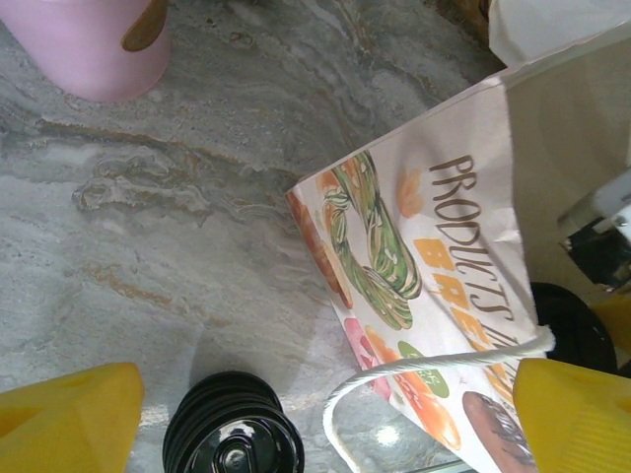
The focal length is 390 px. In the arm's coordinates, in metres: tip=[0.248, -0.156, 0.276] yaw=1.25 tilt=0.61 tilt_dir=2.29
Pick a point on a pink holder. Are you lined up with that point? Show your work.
Pink holder: at (100, 44)
Spot straight below the gripper: (225, 297)
Gap right in the picture ≈ -0.086 m
Gap up in the picture ≈ 0.162 m
Picture right, in the arm's axes = (cos(yaw), sin(yaw)) = (cos(1.25), sin(1.25)) = (0.315, 0.949)
Picture up, in the arm's axes = (-sin(yaw), cos(yaw)) = (-0.949, 0.315)
Move = gap right * picture right + gap up * picture up = -0.086 * (0.315, 0.949) + 0.162 * (-0.949, 0.315) = (-0.181, -0.031) m
New position = tip + move = (0.248, -0.156) + (-0.181, -0.031) = (0.067, -0.187) m
Distance to move = sqrt((-0.181)^2 + (-0.031)^2) = 0.184 m
Lined up (within 0.02 m)? 0.184 >= 0.02, so no
